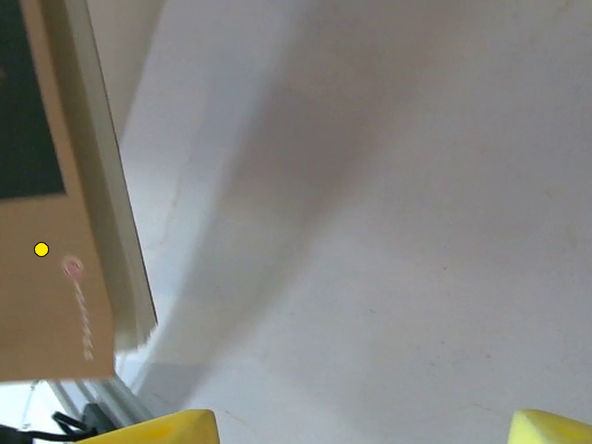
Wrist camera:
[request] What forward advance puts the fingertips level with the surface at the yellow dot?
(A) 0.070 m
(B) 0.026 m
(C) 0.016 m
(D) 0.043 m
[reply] A
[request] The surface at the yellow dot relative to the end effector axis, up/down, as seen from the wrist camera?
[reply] up: 0.010 m
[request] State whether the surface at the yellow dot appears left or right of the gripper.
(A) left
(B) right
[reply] A
